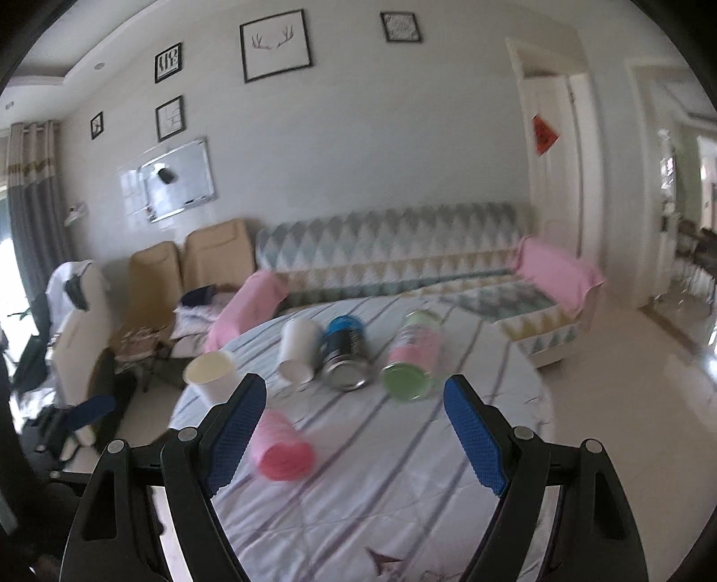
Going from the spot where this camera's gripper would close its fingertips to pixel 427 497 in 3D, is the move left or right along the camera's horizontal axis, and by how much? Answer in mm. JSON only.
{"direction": "right", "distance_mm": 67}

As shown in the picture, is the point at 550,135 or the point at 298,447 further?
the point at 550,135

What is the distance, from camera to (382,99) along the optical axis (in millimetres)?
1246

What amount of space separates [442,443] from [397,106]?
5.407 feet

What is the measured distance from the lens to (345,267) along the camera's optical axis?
1439 mm

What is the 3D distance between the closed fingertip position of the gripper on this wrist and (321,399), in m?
0.244

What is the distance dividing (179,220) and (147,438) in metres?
1.370

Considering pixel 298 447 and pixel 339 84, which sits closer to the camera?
pixel 298 447

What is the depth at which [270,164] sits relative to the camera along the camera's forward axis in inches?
54.84

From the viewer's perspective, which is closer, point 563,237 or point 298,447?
point 298,447

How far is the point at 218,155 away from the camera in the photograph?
134.1 cm

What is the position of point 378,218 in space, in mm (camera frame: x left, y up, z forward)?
(-135, 484, 1448)

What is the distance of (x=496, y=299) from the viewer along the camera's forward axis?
3.952ft

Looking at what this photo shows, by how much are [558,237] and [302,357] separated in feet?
9.088

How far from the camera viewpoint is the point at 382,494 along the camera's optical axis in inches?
8.55

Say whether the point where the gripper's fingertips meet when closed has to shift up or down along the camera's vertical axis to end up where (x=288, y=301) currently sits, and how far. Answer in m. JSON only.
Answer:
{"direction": "up", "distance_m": 0.069}

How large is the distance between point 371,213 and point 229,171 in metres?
0.898

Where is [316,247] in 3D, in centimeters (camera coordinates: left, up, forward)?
(19.7, 31.5, 142.5)

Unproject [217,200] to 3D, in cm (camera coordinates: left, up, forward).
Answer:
(83.9, 65.7, 146.2)

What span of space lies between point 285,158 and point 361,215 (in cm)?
55.9

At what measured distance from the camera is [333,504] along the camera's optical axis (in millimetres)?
213

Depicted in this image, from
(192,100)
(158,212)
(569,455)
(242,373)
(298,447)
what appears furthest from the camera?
(158,212)

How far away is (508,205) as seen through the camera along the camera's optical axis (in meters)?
1.430

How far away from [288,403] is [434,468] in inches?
8.25

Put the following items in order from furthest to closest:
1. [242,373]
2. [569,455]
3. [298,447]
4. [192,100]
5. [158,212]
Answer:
[158,212] → [192,100] → [242,373] → [298,447] → [569,455]

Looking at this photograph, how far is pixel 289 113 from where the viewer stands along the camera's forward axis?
126.3cm

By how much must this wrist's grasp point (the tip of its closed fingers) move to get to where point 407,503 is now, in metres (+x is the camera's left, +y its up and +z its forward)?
(-0.048, -0.144, 0.074)
